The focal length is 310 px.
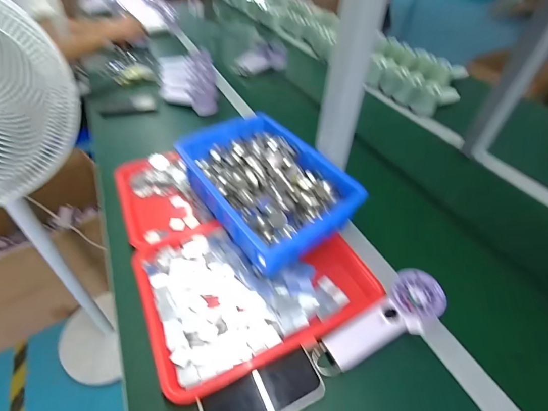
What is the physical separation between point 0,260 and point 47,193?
1.044ft

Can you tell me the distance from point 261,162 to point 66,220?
111.2 cm

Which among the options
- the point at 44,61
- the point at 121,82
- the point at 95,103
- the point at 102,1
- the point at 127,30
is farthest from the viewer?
the point at 102,1

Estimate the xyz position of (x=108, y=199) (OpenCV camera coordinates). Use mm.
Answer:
(-353, -13, 630)

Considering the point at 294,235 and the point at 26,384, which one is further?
the point at 26,384

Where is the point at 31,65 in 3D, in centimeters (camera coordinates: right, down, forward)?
(-39.5, -22.7, 47.4)

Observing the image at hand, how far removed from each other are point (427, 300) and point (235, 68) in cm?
100.4

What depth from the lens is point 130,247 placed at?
500 mm

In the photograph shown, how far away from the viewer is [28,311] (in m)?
1.090

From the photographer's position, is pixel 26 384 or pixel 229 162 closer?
pixel 229 162

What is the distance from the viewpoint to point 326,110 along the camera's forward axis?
0.506 meters

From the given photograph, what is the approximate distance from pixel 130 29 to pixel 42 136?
0.902 meters

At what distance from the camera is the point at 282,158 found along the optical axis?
581 mm

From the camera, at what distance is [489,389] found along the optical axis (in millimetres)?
400

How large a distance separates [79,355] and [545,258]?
4.304 ft

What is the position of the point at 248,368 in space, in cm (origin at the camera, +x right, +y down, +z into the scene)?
(-3.4, 21.0, 39.4)

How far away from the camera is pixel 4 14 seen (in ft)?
1.382

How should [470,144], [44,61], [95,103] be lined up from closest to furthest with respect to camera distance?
[44,61]
[470,144]
[95,103]

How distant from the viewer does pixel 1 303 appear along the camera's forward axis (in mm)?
1025

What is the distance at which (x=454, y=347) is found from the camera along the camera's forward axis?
0.431m

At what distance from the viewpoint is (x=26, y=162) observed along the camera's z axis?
513mm

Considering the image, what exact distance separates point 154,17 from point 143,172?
4.989ft

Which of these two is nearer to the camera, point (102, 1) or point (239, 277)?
point (239, 277)
